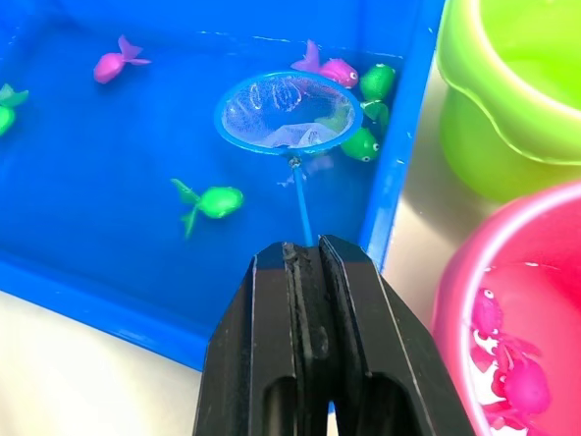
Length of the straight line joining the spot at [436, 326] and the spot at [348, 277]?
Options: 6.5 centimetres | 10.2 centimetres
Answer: 6.5 centimetres
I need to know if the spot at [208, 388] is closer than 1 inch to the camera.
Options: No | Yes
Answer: No
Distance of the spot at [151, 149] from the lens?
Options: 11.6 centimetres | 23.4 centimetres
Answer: 23.4 centimetres
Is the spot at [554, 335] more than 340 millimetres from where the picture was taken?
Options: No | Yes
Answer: No
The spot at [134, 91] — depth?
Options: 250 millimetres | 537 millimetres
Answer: 250 millimetres
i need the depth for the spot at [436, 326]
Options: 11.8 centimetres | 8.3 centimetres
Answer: 11.8 centimetres
